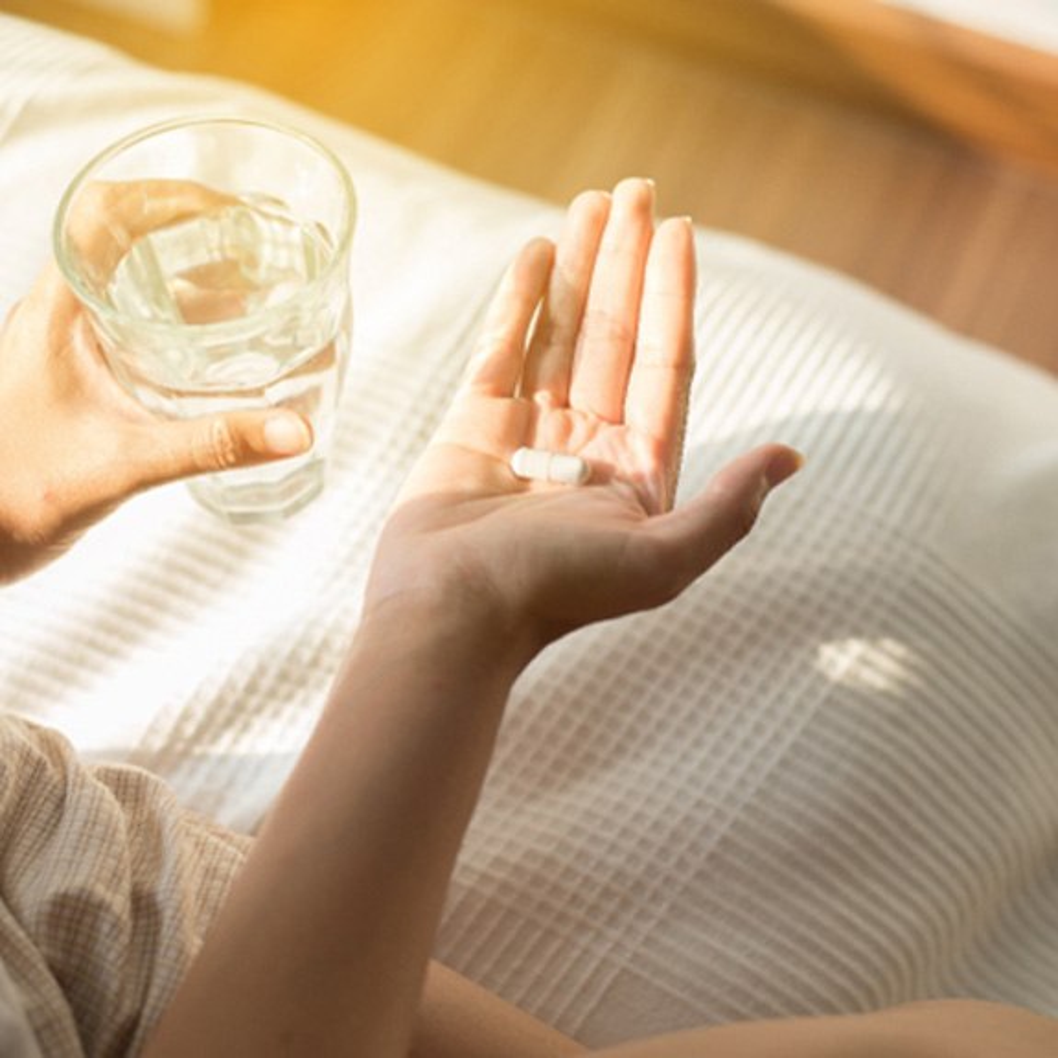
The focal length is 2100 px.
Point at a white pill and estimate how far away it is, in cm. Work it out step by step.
Position in the image: (551, 468)
Edge pixels: (512, 460), (589, 473)
Span in the image = √((589 − 512)² + (473 − 460)²) = 78 px
True span ≈ 2.0 cm
Distance from the camera = focal length × true span / span in the image = 2100 × 2.0 / 78 = 53.8 cm
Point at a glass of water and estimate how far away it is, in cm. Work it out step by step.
Position in the image: (218, 284)
Edge pixels: (170, 122), (291, 512)
Span in the image = √((291 − 170)² + (512 − 122)²) = 408 px
True span ≈ 11.2 cm
Distance from the camera = focal length × true span / span in the image = 2100 × 11.2 / 408 = 57.6 cm
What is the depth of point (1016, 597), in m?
0.595
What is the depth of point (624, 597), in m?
0.504
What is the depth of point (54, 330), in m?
0.570
